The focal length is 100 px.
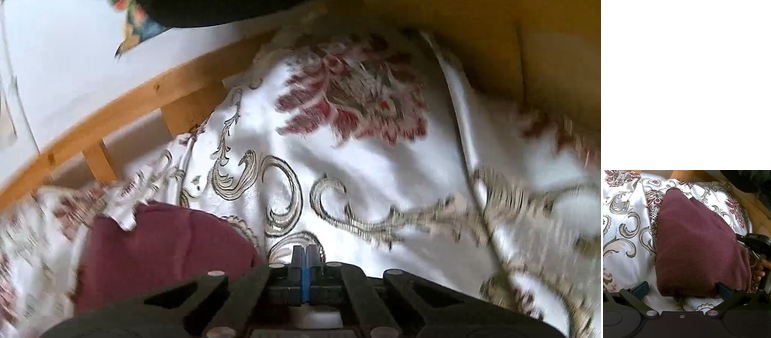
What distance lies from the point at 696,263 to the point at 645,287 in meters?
0.079

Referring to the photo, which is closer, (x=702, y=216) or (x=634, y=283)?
(x=634, y=283)

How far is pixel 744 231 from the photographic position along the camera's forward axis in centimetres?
40.9

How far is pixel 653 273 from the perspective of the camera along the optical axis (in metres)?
0.160

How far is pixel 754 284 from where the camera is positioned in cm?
25.9

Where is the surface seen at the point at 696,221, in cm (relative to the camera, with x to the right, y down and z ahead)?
(1.9, -6.3, 19.7)

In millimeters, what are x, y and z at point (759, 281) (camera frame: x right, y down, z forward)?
(190, 69, 218)

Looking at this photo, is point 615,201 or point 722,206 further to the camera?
point 722,206

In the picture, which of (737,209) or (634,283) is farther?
(737,209)

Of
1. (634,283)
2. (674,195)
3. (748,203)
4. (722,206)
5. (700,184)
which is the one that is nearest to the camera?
(634,283)

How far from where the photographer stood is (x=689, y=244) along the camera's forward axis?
0.159m

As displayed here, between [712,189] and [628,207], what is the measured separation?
1.237 feet

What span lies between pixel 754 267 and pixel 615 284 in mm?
356

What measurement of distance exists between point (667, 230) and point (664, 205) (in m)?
0.090

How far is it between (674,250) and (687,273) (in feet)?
0.134

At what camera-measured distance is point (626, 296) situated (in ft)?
0.246

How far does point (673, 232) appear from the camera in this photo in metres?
0.172

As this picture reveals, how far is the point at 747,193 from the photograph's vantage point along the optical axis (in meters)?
0.457

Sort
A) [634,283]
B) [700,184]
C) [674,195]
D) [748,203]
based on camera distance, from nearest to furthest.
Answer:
[634,283]
[674,195]
[700,184]
[748,203]

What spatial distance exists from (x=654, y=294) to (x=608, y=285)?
0.071m

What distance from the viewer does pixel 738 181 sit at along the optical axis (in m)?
0.308

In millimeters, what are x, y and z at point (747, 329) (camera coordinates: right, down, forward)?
(33, 40, 38)

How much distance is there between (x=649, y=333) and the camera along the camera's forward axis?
3.9 cm
